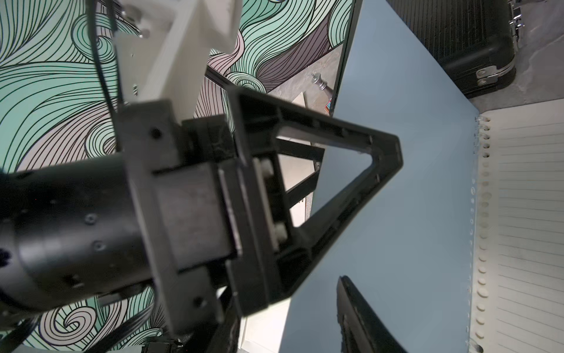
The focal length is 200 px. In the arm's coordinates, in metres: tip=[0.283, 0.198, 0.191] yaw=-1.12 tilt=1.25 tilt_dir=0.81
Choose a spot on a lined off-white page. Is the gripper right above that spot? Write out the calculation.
Lined off-white page: at (518, 286)
Where the gripper would land: (424, 311)
Offset right in the picture: about 0.075 m
Offset up in the picture: about 0.013 m
Picture right, in the arm's axes = (cos(yaw), sin(yaw)) = (cos(-1.12), sin(-1.12)) = (0.436, -0.900)
Picture up, in the arm's axes = (-sin(yaw), cos(yaw)) = (0.900, 0.436)
Move = offset right * picture right + offset up * picture up = 0.075 * (0.436, -0.900) + 0.013 * (0.900, 0.436) = (0.044, -0.062) m
New position = tip + move = (0.283, 0.198) + (0.044, -0.062) = (0.327, 0.136) m
Length of the move = sqrt(0.044^2 + (-0.062)^2) = 0.076 m
Lined up (within 0.02 m)? 0.076 >= 0.02, so no
